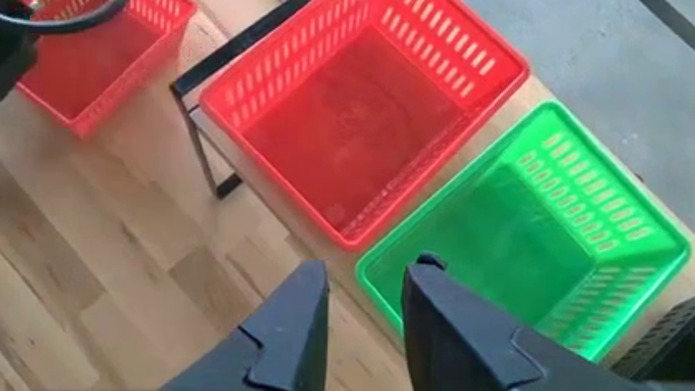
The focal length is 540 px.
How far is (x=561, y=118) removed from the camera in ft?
1.007

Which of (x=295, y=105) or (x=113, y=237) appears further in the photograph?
(x=113, y=237)

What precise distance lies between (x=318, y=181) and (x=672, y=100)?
1766 mm

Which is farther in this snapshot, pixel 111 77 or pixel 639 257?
pixel 111 77

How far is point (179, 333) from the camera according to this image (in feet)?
1.413

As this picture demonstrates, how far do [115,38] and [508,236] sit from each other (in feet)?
1.283

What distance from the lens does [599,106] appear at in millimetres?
1666

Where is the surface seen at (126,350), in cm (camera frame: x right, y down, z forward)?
(-17.7, 12.4, 42.0)

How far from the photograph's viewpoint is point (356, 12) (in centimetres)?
34.2

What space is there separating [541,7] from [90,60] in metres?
1.591

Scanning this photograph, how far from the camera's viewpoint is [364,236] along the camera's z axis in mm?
265

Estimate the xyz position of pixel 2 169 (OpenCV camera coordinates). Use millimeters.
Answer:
(-295, -22, 440)

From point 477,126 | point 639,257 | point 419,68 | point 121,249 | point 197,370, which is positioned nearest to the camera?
point 197,370

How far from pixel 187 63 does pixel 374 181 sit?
0.857 feet

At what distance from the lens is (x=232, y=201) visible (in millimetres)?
470

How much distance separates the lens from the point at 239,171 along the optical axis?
32.5cm

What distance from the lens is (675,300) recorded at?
358mm

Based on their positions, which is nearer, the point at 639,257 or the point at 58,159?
the point at 639,257

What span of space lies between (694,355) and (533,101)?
0.611 feet

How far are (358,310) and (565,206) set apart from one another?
19.7 centimetres

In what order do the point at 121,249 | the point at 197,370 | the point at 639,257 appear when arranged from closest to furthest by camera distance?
the point at 197,370 < the point at 639,257 < the point at 121,249

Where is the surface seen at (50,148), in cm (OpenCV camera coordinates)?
(-26.0, -4.1, 45.2)

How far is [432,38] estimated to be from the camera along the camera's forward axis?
342 mm
